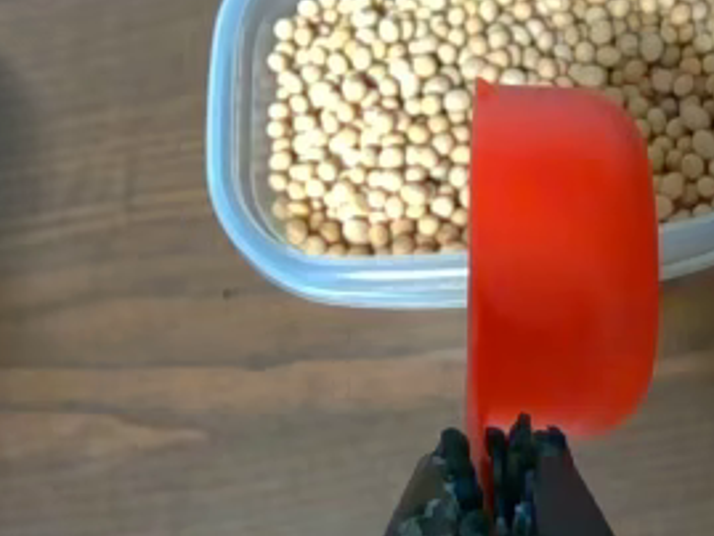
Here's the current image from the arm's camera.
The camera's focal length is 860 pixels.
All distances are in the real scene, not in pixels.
<question>how far away is the spot at pixel x=516, y=505 from the spot at pixel x=662, y=449
Write numbers in words.</question>
<answer>nineteen centimetres</answer>
<question>Find the real distance, not the image one, between the spot at pixel x=149, y=333 and the spot at pixel x=173, y=38. Write numbers in words.</question>
<answer>twelve centimetres</answer>
<question>What distance is the spot at pixel x=662, y=449 from the camera at? Write numbers in words.</question>
<answer>twenty-five centimetres</answer>
<question>Is the spot at pixel x=149, y=333 less than 70 centimetres away from where the picture was taken? (Y/N)</question>
<answer>Y</answer>
